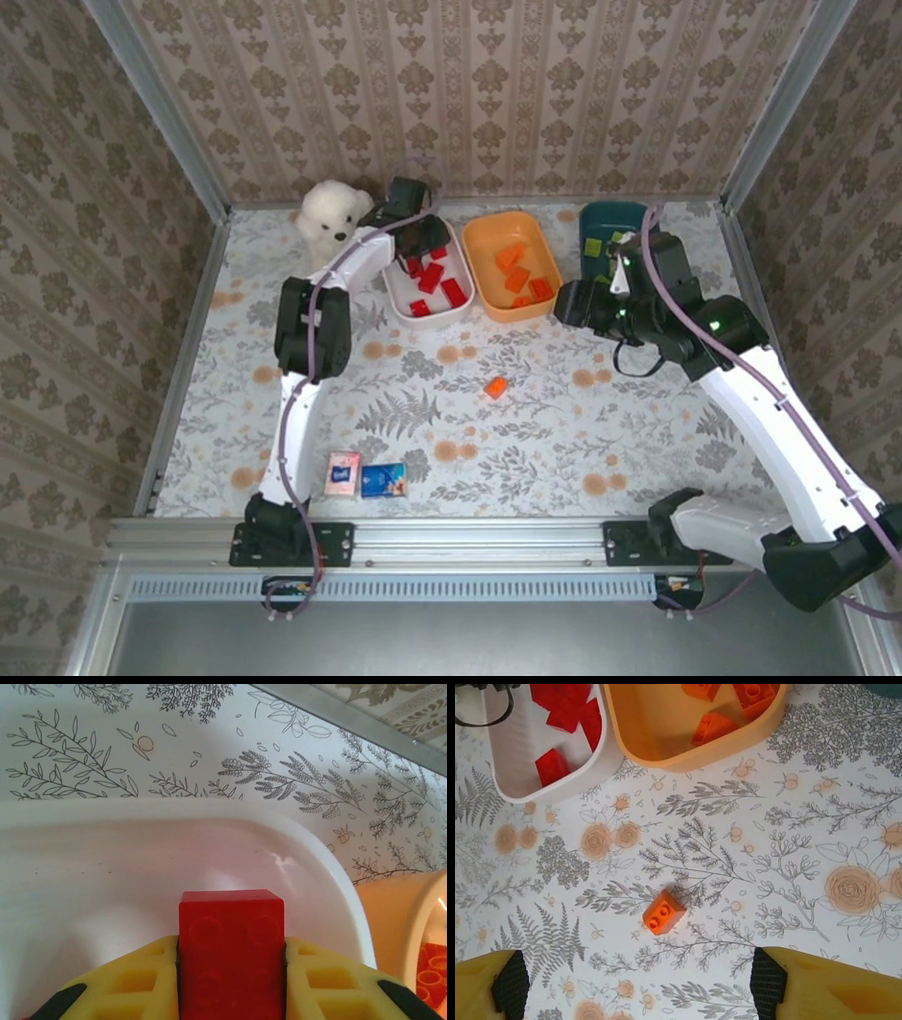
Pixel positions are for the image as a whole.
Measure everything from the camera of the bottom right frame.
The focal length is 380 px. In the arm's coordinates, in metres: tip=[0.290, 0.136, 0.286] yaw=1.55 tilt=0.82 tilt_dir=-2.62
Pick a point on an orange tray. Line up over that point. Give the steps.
Orange tray: pixel (604, 689)
Where the gripper would land: (788, 925)
Error right in the image: about -0.147 m
Error up in the image: about 0.240 m
Image right, in the arm's axes = (cos(yaw), sin(yaw)) = (cos(1.55), sin(1.55)) = (0.021, 1.000)
Image up, in the arm's axes = (-sin(yaw), cos(yaw)) = (-1.000, 0.021)
Move = error right * image right + error up * image up = -0.147 * (0.021, 1.000) + 0.240 * (-1.000, 0.021) = (-0.243, -0.142) m
Target = tip + move = (0.290, 0.136) + (-0.243, -0.142) = (0.047, -0.006) m
Distance to move = sqrt((-0.243)^2 + (-0.142)^2) = 0.281 m
Already lined up (within 0.02 m)? 0.281 >= 0.02, so no
